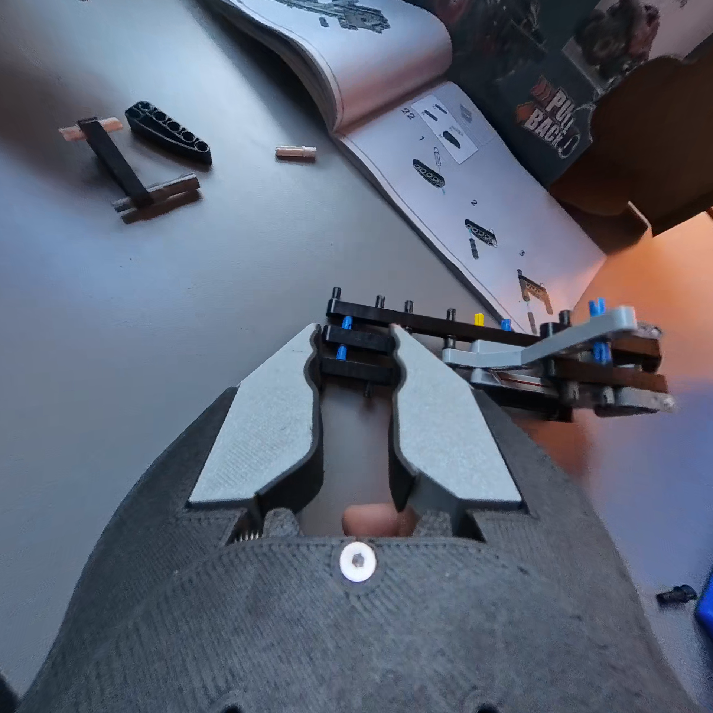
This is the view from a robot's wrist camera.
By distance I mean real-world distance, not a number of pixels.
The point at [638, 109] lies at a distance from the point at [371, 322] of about 21.8 cm.
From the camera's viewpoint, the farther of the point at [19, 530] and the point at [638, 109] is the point at [638, 109].
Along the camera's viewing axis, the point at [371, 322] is 15.8 cm out.
